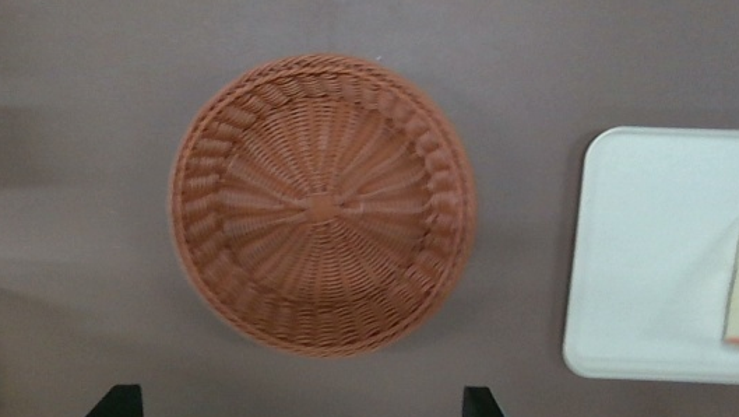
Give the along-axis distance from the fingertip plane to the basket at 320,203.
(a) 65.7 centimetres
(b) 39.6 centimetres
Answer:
(b)
